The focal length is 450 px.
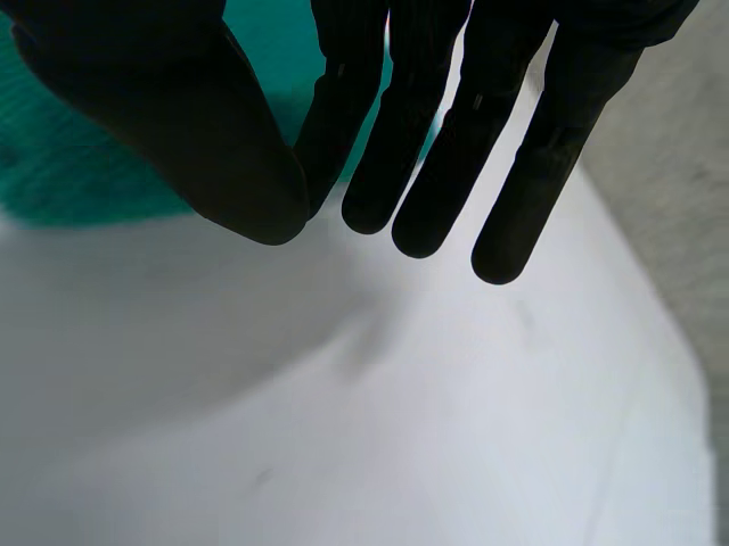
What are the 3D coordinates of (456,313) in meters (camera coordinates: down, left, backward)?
(0.023, -0.051, -0.239)

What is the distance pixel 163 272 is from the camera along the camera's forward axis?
141 millimetres

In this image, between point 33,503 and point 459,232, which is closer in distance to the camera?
point 33,503

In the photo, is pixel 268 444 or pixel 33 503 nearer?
pixel 33 503

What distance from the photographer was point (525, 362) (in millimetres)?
267

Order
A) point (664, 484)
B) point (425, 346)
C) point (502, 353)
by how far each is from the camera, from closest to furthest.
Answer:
point (425, 346) < point (502, 353) < point (664, 484)

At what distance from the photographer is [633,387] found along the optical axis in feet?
1.216

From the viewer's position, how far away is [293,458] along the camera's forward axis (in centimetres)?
14.3

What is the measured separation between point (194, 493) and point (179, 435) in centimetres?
1.6

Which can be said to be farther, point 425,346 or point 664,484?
point 664,484

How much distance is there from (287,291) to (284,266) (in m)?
0.010

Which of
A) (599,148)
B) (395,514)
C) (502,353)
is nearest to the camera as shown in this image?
(395,514)

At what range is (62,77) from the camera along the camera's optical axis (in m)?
0.063

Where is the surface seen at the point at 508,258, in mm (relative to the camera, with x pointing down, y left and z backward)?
(-3, -41, -124)

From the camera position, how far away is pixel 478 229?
11.79 inches

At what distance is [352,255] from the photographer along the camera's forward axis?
20.3 centimetres

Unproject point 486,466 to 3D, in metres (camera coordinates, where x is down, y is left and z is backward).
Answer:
(0.091, -0.058, -0.204)

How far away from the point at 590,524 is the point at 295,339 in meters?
0.202

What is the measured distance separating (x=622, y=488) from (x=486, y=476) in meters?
0.143

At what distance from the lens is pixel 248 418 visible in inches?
5.48

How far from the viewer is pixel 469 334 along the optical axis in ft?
0.787

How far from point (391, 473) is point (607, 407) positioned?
0.736ft
